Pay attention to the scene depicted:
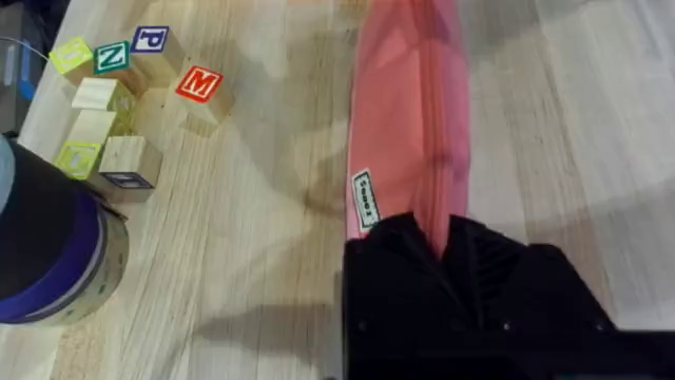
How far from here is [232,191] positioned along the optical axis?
0.29 meters

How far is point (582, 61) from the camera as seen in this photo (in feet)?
1.05

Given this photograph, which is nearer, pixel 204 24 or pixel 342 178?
pixel 342 178

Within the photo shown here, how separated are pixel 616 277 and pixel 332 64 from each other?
0.26 metres

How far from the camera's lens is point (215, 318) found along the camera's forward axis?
0.26 meters

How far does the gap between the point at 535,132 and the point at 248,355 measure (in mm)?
264

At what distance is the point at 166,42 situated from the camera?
32.2 centimetres

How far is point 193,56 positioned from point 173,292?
0.695 feet

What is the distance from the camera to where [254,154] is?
306 millimetres

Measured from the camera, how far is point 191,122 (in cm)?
32.2

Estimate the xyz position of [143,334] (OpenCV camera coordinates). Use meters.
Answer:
(-0.128, 0.094, 0.258)

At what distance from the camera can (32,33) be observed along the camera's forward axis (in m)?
1.46

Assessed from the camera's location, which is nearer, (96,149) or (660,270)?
(660,270)

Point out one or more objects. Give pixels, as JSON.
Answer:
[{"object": "pink fabric", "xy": [411, 106]}, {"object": "purple band", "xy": [76, 262]}]

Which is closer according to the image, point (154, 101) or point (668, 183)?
point (668, 183)

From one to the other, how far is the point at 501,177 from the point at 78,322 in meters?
0.32

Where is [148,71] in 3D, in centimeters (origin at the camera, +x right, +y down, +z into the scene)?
(-16.0, -10.5, 33.1)

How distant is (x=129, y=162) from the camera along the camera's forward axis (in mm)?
278
